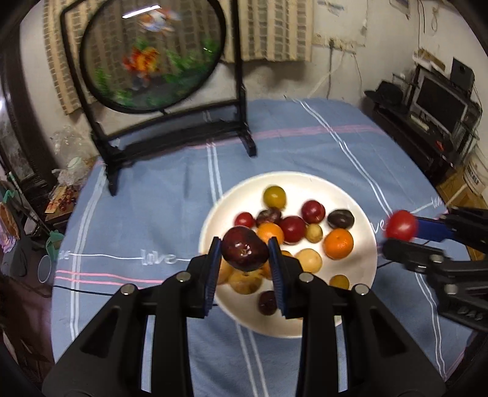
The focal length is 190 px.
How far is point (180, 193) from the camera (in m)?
0.338
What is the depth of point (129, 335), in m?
0.042
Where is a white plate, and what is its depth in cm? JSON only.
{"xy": [300, 186], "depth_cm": 31.3}
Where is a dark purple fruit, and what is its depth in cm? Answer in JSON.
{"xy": [244, 251], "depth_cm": 10.4}
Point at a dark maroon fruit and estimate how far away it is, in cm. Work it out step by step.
Location: (271, 215)
Edge pixels: (256, 218), (281, 213)
Apparent size = √((281 - 256)² + (218 - 213)²) = 25 px
True size ≈ 3.6 cm
Depth = focal length · true size / apparent size = 190 · 3.6 / 25 = 27.4 cm
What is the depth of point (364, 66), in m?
0.839
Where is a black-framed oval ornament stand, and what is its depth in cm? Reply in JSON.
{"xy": [131, 100], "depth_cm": 29.7}
